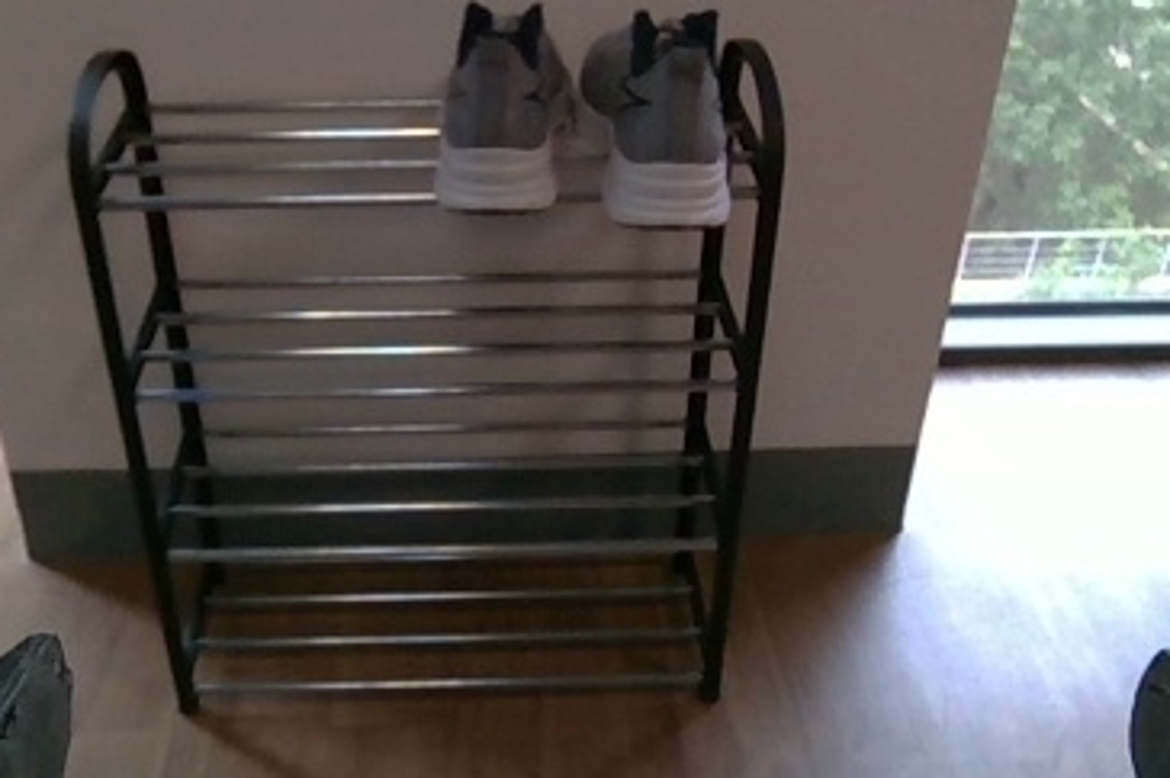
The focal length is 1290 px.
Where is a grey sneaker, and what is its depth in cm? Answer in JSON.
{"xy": [650, 75], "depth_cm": 83.9}
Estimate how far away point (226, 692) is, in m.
1.11
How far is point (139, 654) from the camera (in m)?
1.15
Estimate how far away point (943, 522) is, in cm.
133.1
